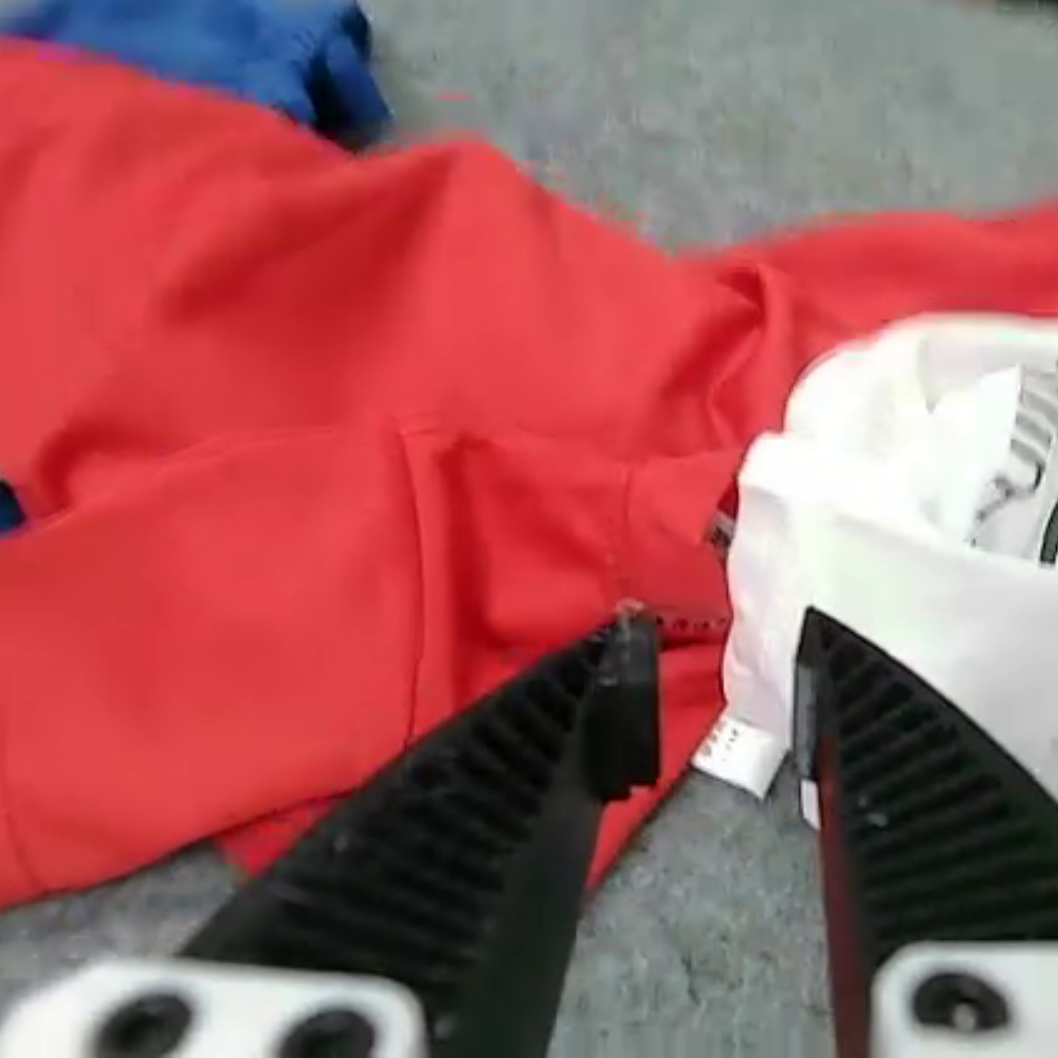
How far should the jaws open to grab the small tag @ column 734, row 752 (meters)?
0.016 m
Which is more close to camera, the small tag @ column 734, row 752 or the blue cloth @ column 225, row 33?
The small tag is closer.
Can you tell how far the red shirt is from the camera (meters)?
Its depth is about 0.248 m.
